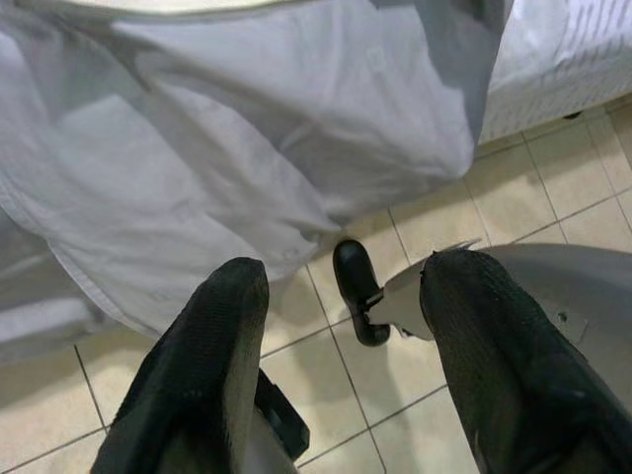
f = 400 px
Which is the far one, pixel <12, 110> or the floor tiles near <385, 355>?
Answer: the floor tiles near <385, 355>
